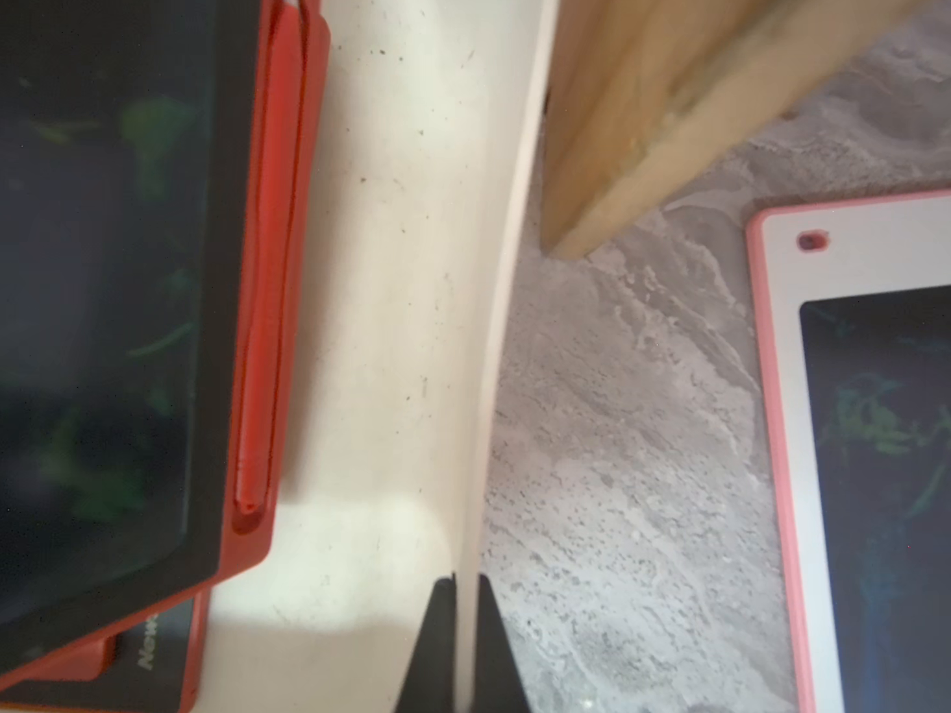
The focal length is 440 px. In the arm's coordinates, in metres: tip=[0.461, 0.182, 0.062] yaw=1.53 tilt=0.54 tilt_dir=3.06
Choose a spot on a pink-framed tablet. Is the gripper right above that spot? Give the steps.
Pink-framed tablet: pixel (916, 298)
Going straight down, the gripper lands at: (454, 535)
Error right in the picture ≈ 0.149 m
Error up in the picture ≈ 0.072 m
Picture right, in the arm's axes = (cos(yaw), sin(yaw)) = (cos(1.53), sin(1.53)) = (0.041, 0.999)
Picture up, in the arm's axes = (-sin(yaw), cos(yaw)) = (-0.999, 0.041)
Move = error right * picture right + error up * picture up = 0.149 * (0.041, 0.999) + 0.072 * (-0.999, 0.041) = (-0.066, 0.152) m
New position = tip + move = (0.461, 0.182) + (-0.066, 0.152) = (0.395, 0.334) m
Distance to move = sqrt((-0.066)^2 + 0.152^2) = 0.166 m
Lined up (within 0.02 m)? 0.166 >= 0.02, so no
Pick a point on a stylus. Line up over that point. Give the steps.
Stylus: pixel (254, 460)
Going straight down, the gripper lands at: (454, 535)
Error right in the picture ≈ -0.049 m
Error up in the picture ≈ 0.027 m
Picture right, in the arm's axes = (cos(yaw), sin(yaw)) = (cos(1.53), sin(1.53)) = (0.041, 0.999)
Picture up, in the arm's axes = (-sin(yaw), cos(yaw)) = (-0.999, 0.041)
Move = error right * picture right + error up * picture up = -0.049 * (0.041, 0.999) + 0.027 * (-0.999, 0.041) = (-0.029, -0.048) m
New position = tip + move = (0.461, 0.182) + (-0.029, -0.048) = (0.432, 0.134) m
Distance to move = sqrt((-0.029)^2 + (-0.048)^2) = 0.056 m
Lined up before the move (within 0.02 m)? 0.056 >= 0.02, so no
